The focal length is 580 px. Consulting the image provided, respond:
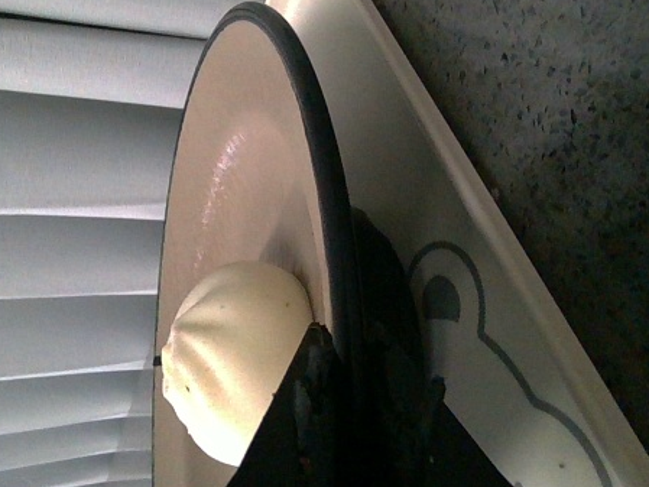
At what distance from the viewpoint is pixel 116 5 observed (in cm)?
29.4

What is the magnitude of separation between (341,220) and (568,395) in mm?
63

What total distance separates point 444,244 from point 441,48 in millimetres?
63

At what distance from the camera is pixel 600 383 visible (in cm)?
11.1

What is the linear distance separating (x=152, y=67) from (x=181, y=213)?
0.128m

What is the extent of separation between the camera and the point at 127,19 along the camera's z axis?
0.302m

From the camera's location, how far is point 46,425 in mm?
705

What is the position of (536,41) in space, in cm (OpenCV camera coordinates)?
(5.1, -4.9, 13.9)

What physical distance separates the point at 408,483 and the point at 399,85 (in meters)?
0.129

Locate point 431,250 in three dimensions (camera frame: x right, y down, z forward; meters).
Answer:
(0.029, 0.002, 0.162)

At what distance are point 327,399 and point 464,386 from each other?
0.081 m

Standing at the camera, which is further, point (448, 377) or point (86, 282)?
point (86, 282)

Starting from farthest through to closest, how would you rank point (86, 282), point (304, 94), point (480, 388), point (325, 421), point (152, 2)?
point (86, 282), point (152, 2), point (480, 388), point (304, 94), point (325, 421)

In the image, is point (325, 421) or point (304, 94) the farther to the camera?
point (304, 94)

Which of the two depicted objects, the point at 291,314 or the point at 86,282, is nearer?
the point at 291,314

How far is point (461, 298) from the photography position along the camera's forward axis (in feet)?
0.493

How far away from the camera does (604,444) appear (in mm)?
105

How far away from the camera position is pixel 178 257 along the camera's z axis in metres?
0.258

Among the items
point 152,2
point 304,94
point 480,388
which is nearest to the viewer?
point 304,94

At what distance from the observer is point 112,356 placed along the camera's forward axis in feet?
2.022

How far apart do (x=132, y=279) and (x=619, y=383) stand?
456 millimetres

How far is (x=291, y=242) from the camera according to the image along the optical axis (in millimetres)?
171

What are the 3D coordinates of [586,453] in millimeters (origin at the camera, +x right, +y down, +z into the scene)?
(50, 40, 115)
